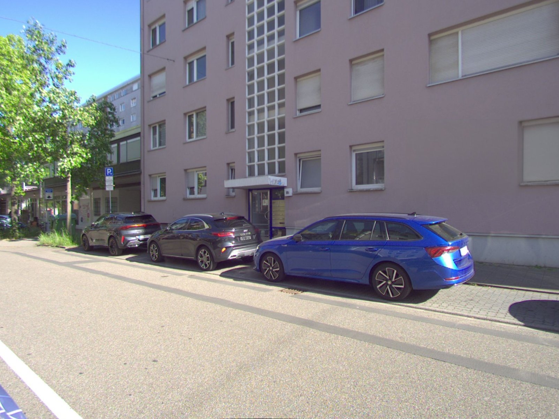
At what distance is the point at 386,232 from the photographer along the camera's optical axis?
6.21 m

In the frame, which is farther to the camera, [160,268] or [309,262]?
[160,268]

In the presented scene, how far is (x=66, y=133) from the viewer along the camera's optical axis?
17.9 meters

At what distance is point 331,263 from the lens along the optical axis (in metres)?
6.79

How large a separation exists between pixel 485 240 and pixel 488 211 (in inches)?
28.4

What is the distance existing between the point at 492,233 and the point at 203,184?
13.9m

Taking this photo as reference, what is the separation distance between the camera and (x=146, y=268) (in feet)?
33.0

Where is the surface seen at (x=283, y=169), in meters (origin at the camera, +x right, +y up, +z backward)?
(0.13, 1.52, -13.54)

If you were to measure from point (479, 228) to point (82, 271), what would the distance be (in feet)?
35.0

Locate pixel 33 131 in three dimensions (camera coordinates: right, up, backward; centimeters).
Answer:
(-1245, 382, -1699)

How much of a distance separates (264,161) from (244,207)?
209 cm

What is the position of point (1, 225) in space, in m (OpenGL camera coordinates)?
(-17.32, -0.94, -20.86)

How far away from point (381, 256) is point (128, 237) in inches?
379

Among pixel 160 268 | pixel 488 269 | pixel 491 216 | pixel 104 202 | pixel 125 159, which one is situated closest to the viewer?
pixel 488 269

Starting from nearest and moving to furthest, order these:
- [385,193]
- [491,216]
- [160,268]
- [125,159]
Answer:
[491,216] → [160,268] → [385,193] → [125,159]

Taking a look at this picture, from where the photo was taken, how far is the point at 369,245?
6.34 m

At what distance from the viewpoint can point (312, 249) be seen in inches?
276

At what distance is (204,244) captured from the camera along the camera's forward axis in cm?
915

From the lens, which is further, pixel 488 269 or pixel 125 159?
pixel 125 159

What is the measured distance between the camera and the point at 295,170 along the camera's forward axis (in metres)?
12.9

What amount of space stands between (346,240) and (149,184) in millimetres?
15506

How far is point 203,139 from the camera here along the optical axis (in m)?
16.2

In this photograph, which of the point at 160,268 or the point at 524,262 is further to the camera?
the point at 160,268
